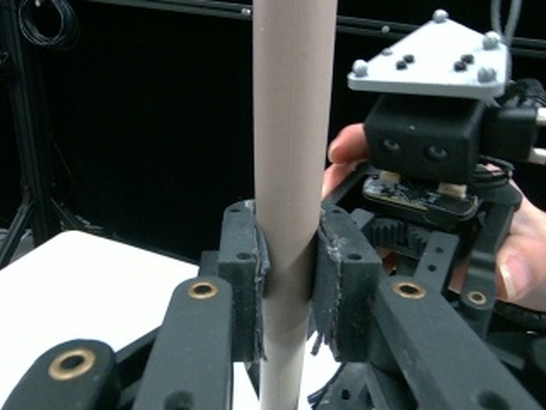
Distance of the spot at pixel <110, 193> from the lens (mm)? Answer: 1399 millimetres.
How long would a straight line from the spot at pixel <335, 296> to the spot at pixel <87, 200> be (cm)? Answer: 155.4 centimetres.
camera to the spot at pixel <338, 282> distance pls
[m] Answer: 0.078 metres.
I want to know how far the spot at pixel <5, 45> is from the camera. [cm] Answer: 110.5 centimetres.
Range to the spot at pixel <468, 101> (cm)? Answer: 14.4 centimetres.
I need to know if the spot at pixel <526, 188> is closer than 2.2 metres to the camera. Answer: Yes.
